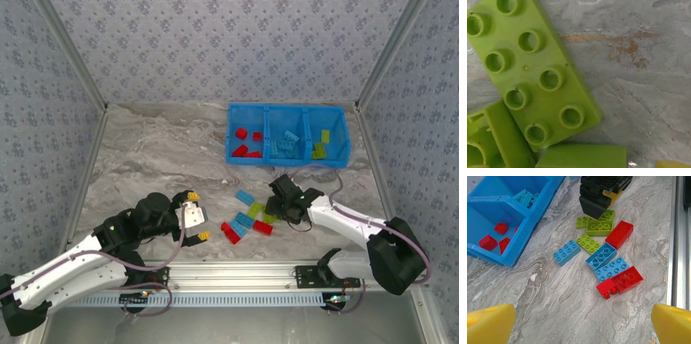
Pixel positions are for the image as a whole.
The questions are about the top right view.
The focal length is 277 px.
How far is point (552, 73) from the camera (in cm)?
10.6
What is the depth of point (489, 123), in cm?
10.1
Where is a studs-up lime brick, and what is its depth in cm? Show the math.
Pixel: (528, 61)
Endpoints: (495, 84), (564, 45)
Size in pixels = sqrt((564 - 495)**2 + (84 - 45)**2) = 79 px
Physical size ~ 3.2 cm
Depth = focal length * physical size / size in pixels = 277 * 3.2 / 79 = 11.2 cm
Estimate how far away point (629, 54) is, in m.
0.108
